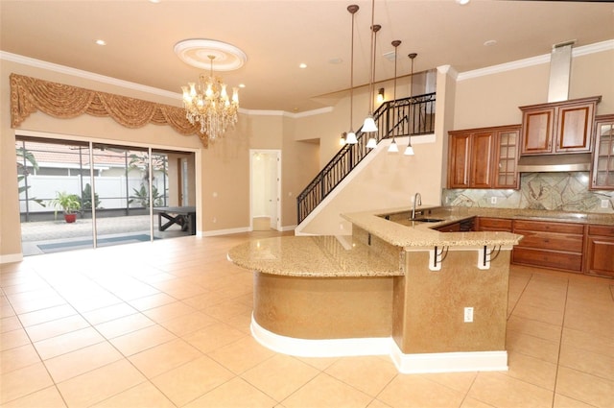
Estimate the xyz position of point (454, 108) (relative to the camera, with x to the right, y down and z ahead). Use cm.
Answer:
(297, -191, 604)

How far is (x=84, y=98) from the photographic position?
575 cm

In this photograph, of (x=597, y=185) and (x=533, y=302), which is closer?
(x=533, y=302)

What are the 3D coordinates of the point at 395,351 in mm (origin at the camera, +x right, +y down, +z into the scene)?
(731, 1218, 2473)

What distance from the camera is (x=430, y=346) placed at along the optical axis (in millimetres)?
2365

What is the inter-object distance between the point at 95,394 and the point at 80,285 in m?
2.74

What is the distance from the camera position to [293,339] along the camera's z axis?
2.61 metres

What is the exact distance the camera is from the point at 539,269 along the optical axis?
4.86 meters

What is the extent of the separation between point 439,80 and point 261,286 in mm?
5134

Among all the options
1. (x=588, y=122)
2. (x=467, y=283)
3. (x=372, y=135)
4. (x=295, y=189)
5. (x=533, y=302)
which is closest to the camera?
(x=467, y=283)

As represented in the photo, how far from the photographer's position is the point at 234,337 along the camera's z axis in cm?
289

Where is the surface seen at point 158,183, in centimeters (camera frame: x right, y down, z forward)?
(-366, -50, 742)

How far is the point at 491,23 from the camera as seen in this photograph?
4.02 metres

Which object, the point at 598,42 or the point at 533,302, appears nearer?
the point at 533,302

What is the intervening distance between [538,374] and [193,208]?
307 inches

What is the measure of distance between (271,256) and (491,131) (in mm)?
4801

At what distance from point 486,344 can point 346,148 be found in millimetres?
5833

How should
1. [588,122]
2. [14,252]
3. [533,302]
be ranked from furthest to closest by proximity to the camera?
[14,252] > [588,122] > [533,302]

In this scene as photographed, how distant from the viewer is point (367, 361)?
8.21 ft

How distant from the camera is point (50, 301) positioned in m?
3.67

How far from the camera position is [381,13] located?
3.82m

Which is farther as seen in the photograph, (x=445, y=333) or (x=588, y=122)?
(x=588, y=122)

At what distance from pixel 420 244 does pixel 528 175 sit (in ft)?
14.7
